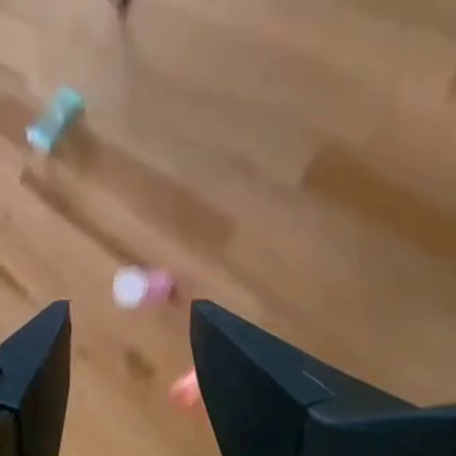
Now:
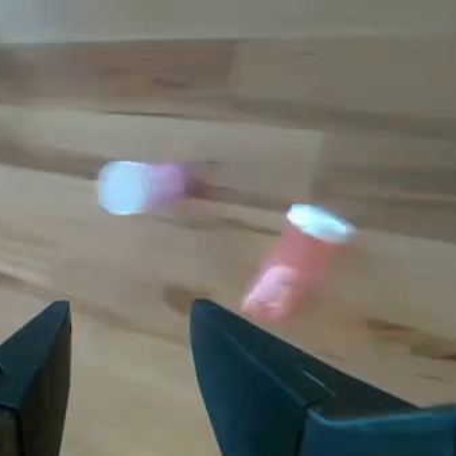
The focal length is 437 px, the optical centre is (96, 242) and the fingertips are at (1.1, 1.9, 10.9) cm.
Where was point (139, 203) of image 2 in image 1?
[134, 301]
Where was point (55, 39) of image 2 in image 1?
[127, 150]
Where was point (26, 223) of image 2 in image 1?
[49, 256]
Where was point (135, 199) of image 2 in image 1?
[133, 297]
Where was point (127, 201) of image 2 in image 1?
[127, 295]
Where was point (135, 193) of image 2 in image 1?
[136, 293]
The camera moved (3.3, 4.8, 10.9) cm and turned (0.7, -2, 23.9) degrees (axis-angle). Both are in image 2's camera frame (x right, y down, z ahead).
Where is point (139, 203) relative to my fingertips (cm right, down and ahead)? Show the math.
Match in image 1: (134, 301)
Lens distortion: small
With the camera's turn undone = (134, 301) rotated by (-0.7, 2, -23.9) degrees = (171, 283)
Disparity in y = 283 - 203 = 80 px
Pixels from centre = 283 - 242 = 41 px
Depth = (focal length * move down - pixels from centre * move ahead) / disparity = (437 * 4.8 - 41 * 10.9) / 80 = (2097.6 - 446.9) / 80 = 1650.7 / 80 = 20.6 cm
Right of the camera = (x - centre x) * depth / focal length = (139 - 96) * 20.6 / 437 = 2.0 cm
Down from the camera = (y - centre y) * depth / focal length = (203 - 242) * 20.6 / 437 = -1.8 cm
From the fingertips = (right, down, depth) - fingertips = (2.0, -1.8, 20.6) - (1.1, 1.9, 10.9) = (0.9, -3.7, 9.7) cm
Between the fingers? no
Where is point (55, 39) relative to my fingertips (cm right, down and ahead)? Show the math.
Match in image 1: (127, 150)
Lens distortion: small
With the camera's turn undone = (127, 150) rotated by (-0.7, 2, -23.9) degrees = (103, 147)
Disparity in y = 147 - 39 = 108 px
Pixels from centre = 147 - 242 = -95 px
Depth = (focal length * move down - pixels from centre * move ahead) / disparity = (437 * 4.8 - (-95) * 10.9) / 108 = (2097.6 - (-1035.5)) / 108 = 3133.1 / 108 = 29.0 cm
Right of the camera = (x - centre x) * depth / focal length = (55 - 96) * 29.0 / 437 = -2.7 cm
Down from the camera = (y - centre y) * depth / focal length = (39 - 242) * 29.0 / 437 = -13.5 cm
From the fingertips = (right, down, depth) - fingertips = (-2.7, -13.5, 29.0) - (1.1, 1.9, 10.9) = (-3.8, -15.4, 18.1) cm
Between the fingers? no
